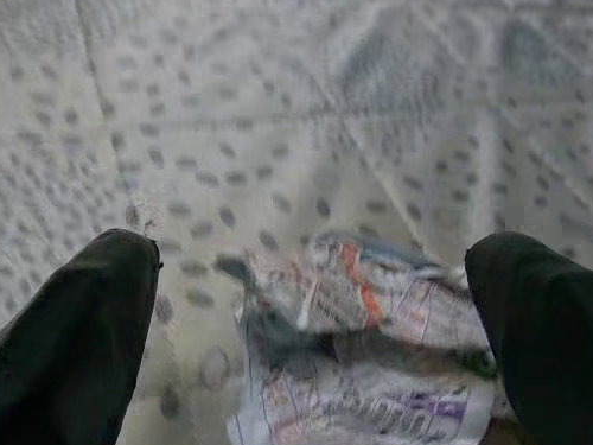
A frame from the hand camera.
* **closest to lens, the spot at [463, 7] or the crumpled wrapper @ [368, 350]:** crumpled wrapper @ [368, 350]
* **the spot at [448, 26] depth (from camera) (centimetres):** 29.5
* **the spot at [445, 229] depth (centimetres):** 18.6
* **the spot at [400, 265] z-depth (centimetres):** 13.8
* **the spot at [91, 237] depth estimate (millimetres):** 146
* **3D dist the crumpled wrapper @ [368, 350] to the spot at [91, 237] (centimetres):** 8.9
